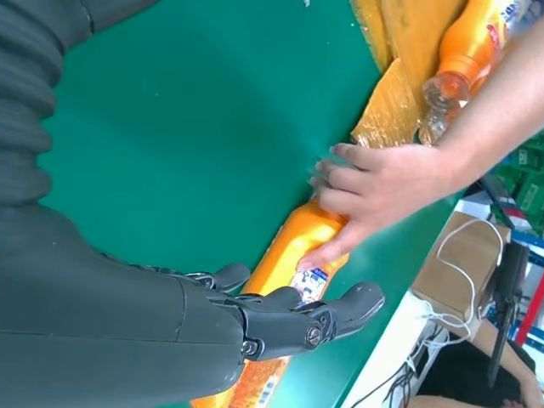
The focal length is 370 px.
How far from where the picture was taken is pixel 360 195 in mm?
336

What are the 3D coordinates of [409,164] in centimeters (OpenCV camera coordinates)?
(12.3, -3.5, 32.0)

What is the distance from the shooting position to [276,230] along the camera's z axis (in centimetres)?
39.9

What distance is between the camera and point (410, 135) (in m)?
0.50

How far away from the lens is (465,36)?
1.482 feet

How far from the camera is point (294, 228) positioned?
37.0 centimetres

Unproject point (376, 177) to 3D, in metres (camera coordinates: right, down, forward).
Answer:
(0.095, -0.024, 0.324)

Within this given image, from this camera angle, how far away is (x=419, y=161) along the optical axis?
32.2cm

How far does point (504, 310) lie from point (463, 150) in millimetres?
525

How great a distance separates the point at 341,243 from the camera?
35.5 cm

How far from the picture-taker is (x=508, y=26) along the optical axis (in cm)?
46.6

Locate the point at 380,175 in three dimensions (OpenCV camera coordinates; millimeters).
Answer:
(97, -26, 323)

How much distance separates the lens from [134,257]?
296mm
